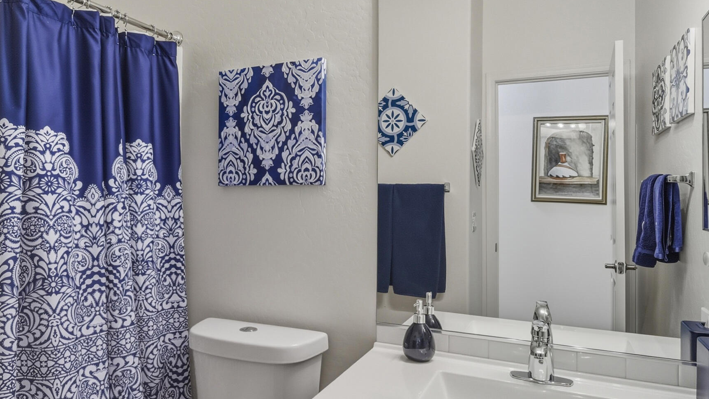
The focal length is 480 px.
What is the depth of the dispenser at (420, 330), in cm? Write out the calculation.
Edge pixels: (415, 302), (429, 360)
True size: about 17.5 cm
Size in the image = sqrt((429 - 415)^2 + (360 - 302)^2) = 60 px
Depth = focal length * true size / size in the image = 480 * 17.5 / 60 = 140.0 cm
